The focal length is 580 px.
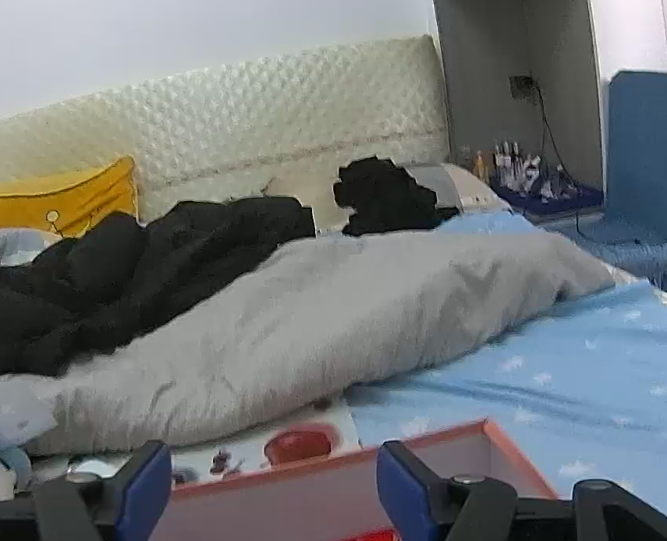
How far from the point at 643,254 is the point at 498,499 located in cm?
170.5

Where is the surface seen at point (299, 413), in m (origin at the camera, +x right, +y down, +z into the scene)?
(-0.044, 0.190, 0.755)

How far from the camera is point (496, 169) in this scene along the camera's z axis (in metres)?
2.15

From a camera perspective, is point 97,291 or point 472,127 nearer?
point 97,291

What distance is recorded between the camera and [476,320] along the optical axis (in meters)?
0.85

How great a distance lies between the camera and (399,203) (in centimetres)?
151.9

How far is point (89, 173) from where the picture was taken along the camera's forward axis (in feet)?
5.99

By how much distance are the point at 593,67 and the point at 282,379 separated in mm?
1617

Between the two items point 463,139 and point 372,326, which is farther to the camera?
point 463,139

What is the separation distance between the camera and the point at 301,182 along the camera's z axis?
2038mm

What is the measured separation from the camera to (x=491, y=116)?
7.039 ft

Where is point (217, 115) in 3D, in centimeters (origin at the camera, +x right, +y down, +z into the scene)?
(-39.6, -54.5, 194.8)

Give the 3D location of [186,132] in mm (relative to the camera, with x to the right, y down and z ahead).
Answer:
(-505, -489, 1939)

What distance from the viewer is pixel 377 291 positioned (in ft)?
2.81

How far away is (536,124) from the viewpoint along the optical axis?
213.3 centimetres

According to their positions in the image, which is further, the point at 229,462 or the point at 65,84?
the point at 65,84

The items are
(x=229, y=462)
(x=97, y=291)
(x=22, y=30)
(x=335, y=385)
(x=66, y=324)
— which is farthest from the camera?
(x=22, y=30)

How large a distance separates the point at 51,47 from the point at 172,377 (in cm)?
166.2

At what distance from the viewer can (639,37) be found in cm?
170.7

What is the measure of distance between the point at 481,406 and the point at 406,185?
916mm

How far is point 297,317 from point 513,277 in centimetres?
34.1

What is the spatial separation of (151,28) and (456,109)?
116.3cm

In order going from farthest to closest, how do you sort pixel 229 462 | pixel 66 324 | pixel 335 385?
pixel 66 324
pixel 335 385
pixel 229 462
